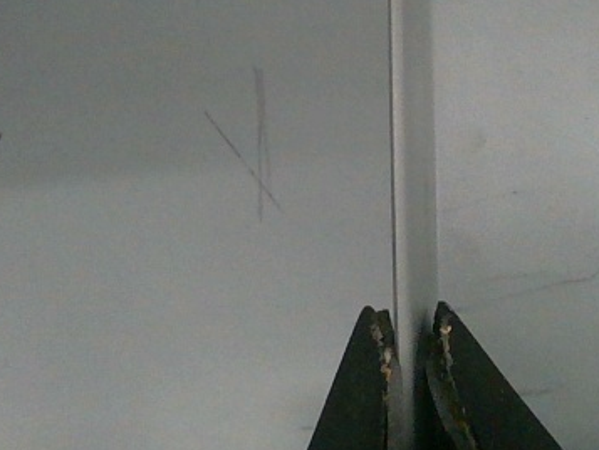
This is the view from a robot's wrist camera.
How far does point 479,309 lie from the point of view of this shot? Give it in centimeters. The camera is 10.1 centimeters from point 479,309.
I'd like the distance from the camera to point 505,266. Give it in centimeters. About 10.4 centimeters.
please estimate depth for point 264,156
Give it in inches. Roughly 41.3 inches.
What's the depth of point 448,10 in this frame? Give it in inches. Roughly 4.9 inches.
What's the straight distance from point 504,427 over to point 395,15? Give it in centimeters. They're about 6.0 centimeters apart.
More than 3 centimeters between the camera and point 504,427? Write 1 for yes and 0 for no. 1
